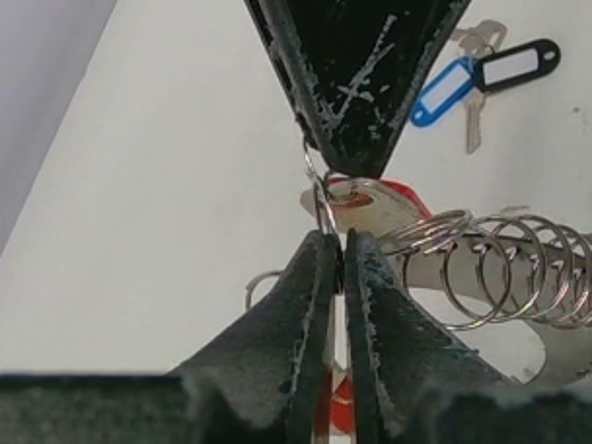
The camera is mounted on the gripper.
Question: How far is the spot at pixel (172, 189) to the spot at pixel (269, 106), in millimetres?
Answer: 95 millimetres

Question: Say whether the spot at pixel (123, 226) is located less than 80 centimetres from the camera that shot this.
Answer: yes

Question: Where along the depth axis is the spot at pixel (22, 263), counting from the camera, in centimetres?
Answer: 64.4 centimetres

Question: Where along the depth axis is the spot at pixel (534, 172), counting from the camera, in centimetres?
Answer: 36.4 centimetres

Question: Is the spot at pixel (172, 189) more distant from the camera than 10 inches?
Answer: yes

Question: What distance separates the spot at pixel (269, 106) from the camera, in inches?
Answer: 20.2 inches

